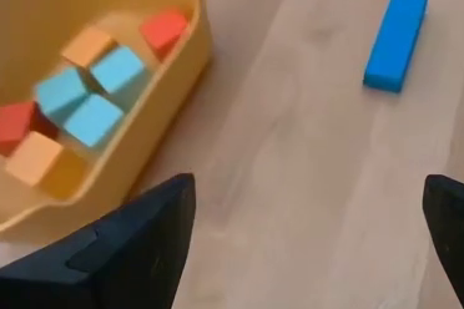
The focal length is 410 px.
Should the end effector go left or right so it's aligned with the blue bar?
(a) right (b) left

(a) right

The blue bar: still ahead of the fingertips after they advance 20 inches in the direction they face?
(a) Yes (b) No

(b) No

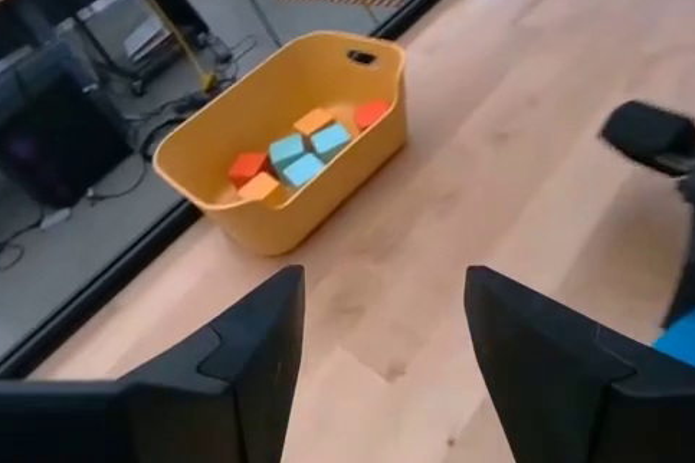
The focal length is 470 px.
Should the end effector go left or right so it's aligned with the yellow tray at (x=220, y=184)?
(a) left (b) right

(a) left

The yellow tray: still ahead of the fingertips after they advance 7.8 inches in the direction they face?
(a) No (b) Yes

(b) Yes

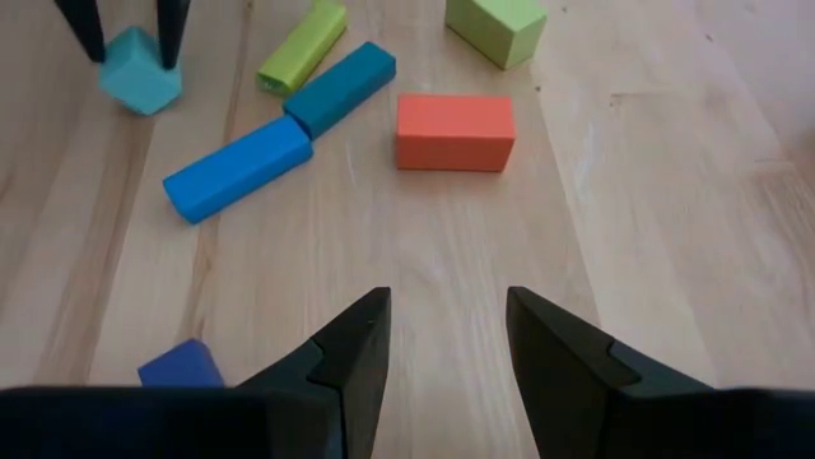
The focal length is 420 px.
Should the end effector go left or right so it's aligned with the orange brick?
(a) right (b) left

(a) right

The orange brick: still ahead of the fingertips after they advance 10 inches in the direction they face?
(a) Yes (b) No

(b) No

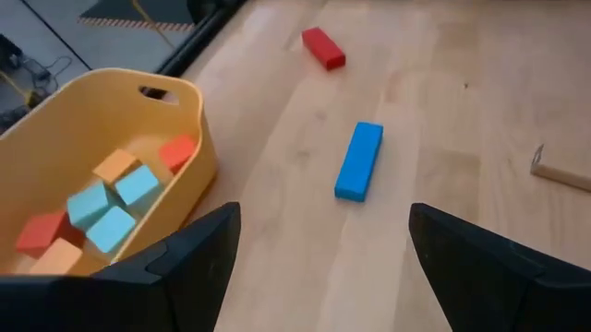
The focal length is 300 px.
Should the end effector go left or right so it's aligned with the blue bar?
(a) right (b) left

(a) right

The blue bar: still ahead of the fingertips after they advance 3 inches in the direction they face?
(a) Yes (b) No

(a) Yes

